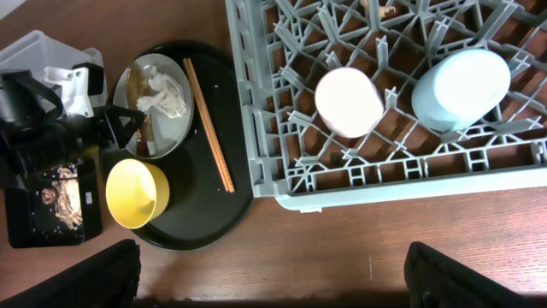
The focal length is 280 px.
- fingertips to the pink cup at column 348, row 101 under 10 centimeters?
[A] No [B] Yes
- [A]
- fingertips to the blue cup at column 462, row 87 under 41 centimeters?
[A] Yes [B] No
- [A]
